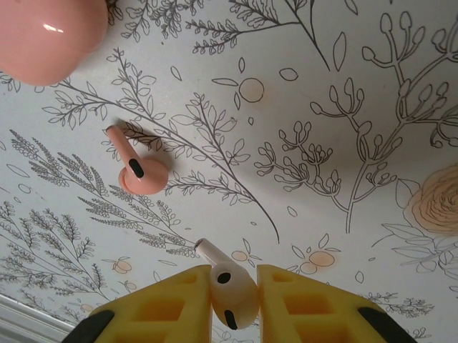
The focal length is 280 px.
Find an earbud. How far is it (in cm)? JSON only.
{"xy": [227, 286], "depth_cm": 8.0}
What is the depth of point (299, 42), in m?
0.090
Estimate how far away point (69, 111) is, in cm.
11.5
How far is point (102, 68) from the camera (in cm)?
10.3
